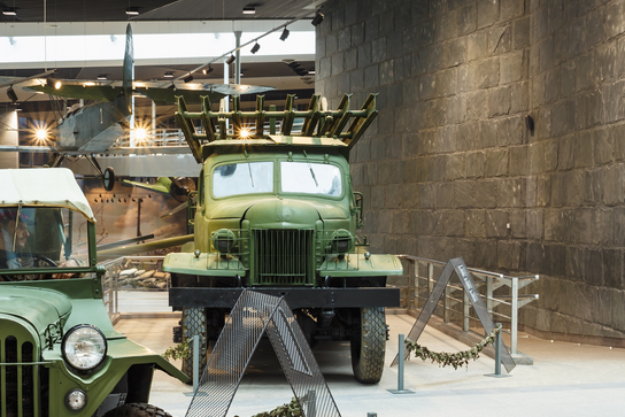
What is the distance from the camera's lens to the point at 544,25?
1490 centimetres

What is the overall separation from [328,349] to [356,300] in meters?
3.09

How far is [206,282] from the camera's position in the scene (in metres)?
10.0

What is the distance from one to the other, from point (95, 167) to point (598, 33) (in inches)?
665

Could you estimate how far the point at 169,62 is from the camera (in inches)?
1086

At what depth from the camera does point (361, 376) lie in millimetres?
9401

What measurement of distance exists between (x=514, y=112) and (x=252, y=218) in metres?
7.27

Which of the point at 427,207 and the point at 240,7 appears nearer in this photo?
the point at 427,207

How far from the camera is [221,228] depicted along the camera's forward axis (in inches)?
398

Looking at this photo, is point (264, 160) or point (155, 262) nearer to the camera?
point (264, 160)

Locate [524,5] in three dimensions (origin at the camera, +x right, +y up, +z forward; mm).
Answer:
(3206, 3088, 15446)

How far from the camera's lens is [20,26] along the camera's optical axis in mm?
24231

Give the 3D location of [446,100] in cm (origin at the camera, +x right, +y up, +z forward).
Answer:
(233, 188, 1752)

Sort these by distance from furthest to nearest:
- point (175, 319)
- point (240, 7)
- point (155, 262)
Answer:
point (155, 262)
point (240, 7)
point (175, 319)

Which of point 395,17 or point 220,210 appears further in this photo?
point 395,17

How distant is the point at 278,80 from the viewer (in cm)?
3343

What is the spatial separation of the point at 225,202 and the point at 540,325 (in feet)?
21.7

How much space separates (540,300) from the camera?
1488 cm

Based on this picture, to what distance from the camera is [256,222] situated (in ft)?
31.5

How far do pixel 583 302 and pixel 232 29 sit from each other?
47.9 ft

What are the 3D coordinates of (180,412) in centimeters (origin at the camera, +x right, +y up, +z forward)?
(-110, -172, 801)

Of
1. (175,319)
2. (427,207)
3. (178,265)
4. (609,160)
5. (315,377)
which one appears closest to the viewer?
(315,377)

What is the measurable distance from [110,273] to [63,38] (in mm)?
13834
